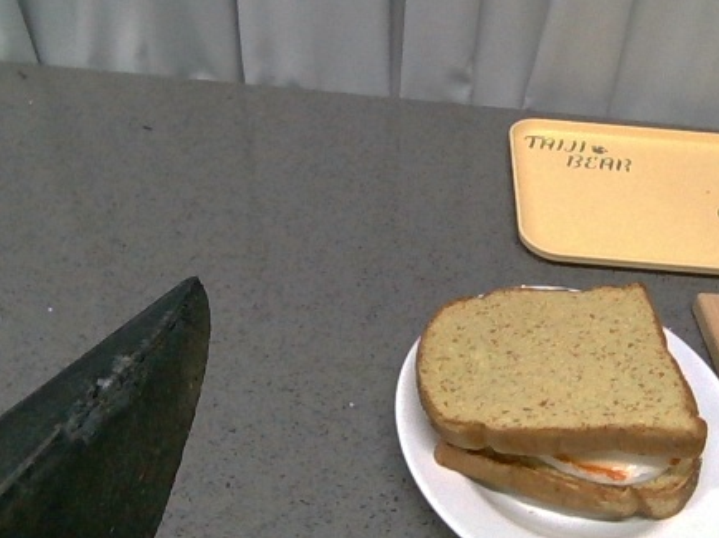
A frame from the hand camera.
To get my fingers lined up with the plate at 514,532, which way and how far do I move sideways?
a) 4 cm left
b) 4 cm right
b

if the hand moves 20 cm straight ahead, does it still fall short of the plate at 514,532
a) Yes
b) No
b

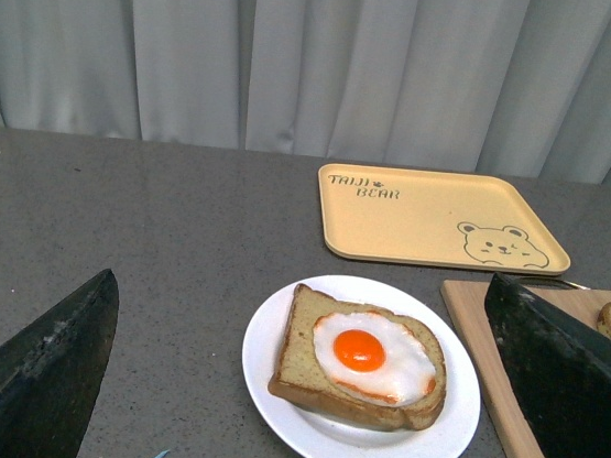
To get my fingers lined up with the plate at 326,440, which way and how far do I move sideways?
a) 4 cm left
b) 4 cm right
b

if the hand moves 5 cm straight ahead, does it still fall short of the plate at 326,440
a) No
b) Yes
b

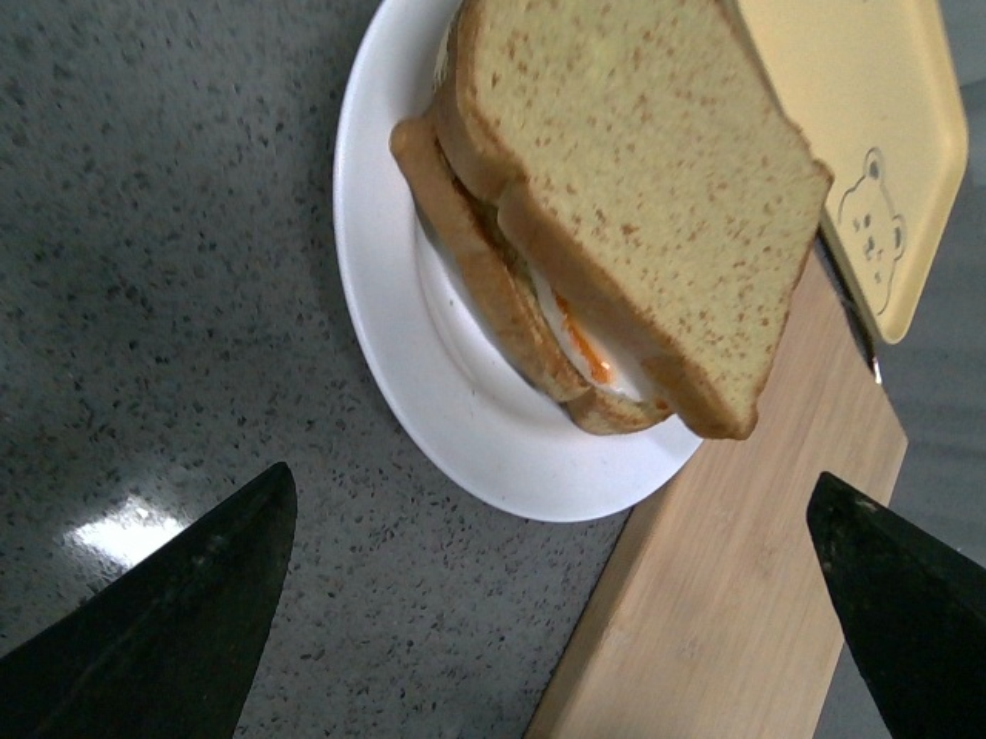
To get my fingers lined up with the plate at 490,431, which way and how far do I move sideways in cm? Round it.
1 cm left

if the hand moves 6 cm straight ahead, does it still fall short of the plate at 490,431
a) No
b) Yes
b

